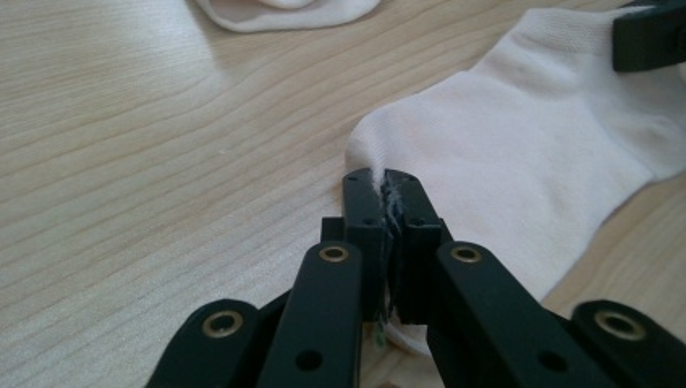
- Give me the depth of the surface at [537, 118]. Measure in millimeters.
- 142 mm
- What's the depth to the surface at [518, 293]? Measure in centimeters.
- 6.0 cm
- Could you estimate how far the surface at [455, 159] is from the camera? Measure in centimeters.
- 12.2 cm
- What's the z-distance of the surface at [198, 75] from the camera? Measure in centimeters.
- 13.6 cm
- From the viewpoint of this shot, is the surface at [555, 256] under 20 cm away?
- Yep
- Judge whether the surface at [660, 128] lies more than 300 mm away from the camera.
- Nope
